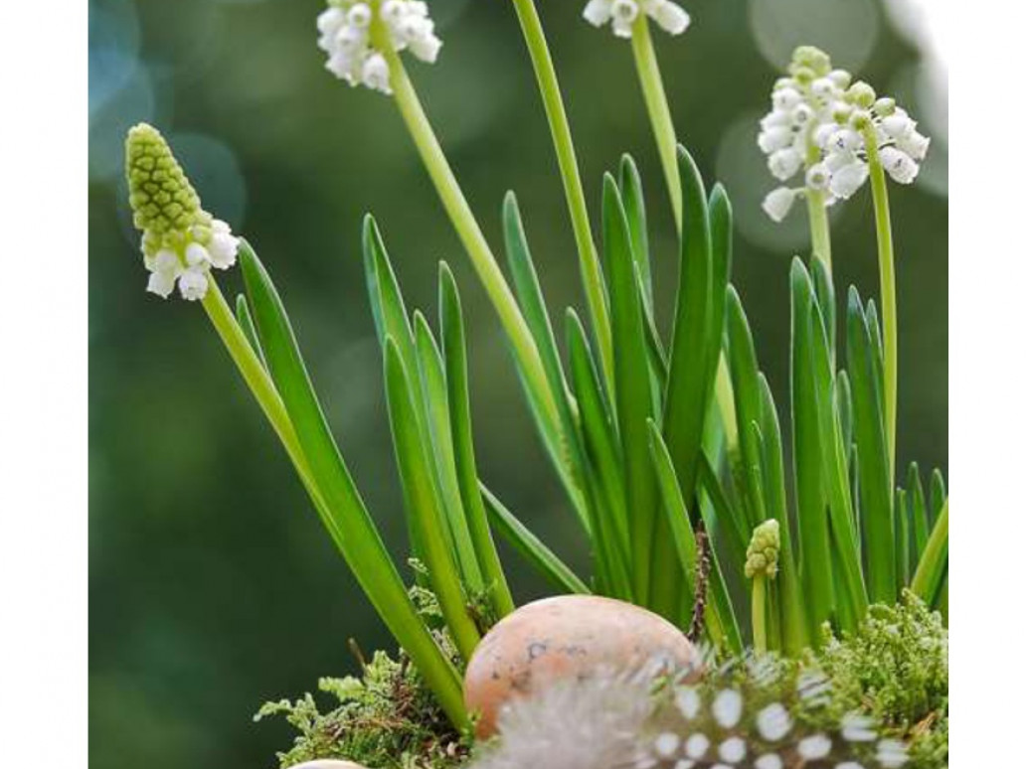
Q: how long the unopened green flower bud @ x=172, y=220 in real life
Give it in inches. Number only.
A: 1.0
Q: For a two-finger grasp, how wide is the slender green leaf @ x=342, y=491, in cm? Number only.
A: 0.6
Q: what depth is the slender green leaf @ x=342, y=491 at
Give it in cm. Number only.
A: 32.8
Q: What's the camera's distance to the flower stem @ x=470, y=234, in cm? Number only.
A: 34.9
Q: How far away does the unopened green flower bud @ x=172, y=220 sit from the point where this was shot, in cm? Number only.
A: 32.3
